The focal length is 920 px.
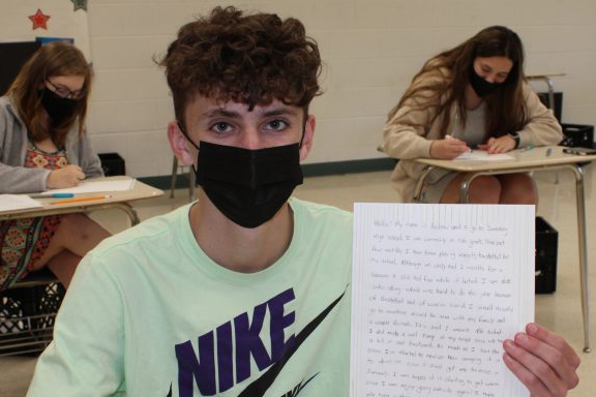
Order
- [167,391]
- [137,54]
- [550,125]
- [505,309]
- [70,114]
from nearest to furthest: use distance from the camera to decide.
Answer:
1. [505,309]
2. [167,391]
3. [70,114]
4. [550,125]
5. [137,54]

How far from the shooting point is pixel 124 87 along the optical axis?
22.0 feet

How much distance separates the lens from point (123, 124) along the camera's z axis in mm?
6739

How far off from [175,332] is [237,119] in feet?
0.98

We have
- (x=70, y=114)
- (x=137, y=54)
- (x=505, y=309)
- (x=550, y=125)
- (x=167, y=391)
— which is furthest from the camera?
(x=137, y=54)

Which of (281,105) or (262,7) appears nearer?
(281,105)

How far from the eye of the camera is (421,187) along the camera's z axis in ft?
12.4

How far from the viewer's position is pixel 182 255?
123 centimetres

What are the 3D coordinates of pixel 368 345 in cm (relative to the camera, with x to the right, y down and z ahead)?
(8, 17, 106)

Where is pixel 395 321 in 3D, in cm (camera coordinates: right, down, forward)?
(11, 14, 104)

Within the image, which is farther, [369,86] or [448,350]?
[369,86]

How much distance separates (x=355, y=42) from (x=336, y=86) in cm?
37

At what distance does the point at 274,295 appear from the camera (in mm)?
1236

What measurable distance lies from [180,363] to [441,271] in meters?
0.39

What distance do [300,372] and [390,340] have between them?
24 cm

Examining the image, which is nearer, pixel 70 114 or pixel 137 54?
pixel 70 114

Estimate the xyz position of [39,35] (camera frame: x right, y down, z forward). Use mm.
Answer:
(-1777, -1120, 6344)

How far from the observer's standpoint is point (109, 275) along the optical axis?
1186mm

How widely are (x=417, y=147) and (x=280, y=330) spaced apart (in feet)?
8.32

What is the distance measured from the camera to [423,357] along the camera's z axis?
3.41 feet

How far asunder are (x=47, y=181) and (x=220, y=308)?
2130mm

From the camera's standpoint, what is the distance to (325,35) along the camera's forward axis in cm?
727

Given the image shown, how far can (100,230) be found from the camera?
337cm
